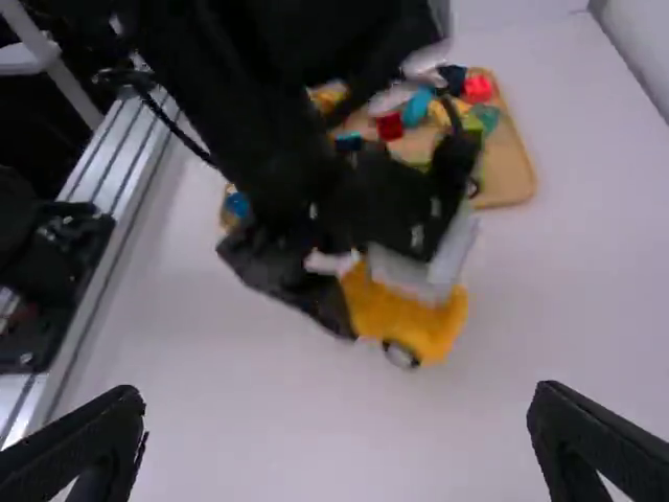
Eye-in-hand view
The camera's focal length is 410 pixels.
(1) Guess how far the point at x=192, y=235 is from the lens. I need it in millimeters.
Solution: 523 millimeters
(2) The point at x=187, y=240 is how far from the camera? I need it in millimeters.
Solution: 521 millimeters
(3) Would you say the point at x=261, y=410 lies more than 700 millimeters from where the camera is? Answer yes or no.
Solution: no
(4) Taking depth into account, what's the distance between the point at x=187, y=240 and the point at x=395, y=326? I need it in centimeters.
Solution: 34.5 centimeters
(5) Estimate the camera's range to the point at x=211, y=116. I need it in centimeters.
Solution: 18.2 centimeters
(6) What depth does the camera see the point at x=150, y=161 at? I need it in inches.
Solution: 23.1 inches
